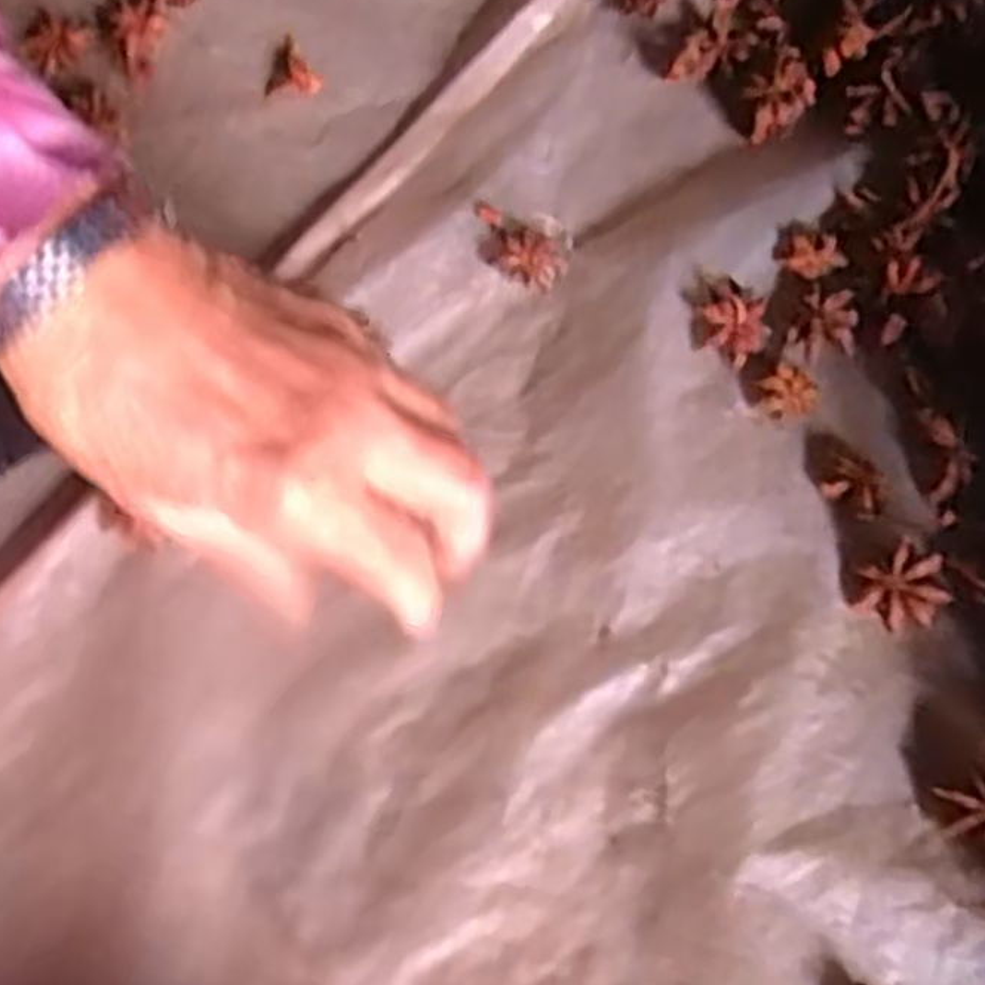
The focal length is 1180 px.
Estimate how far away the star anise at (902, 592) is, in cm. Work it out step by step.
Endpoints: (853, 588), (952, 588)
Actual size ≈ 3.2 cm
Size in the image = 952 - 853 = 99 px
Distance = focal length × actual size / size in the image = 1180 × 3.2 / 99 = 38.1 cm
